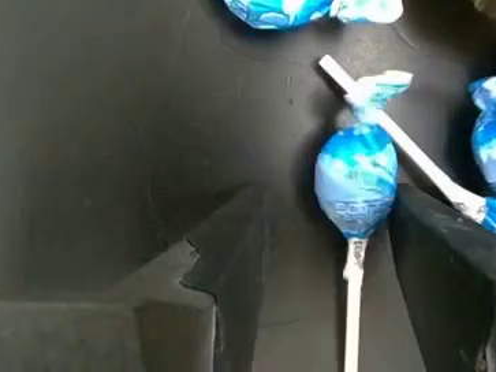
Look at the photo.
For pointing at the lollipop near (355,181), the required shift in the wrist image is up.
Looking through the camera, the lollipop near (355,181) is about nine centimetres away.
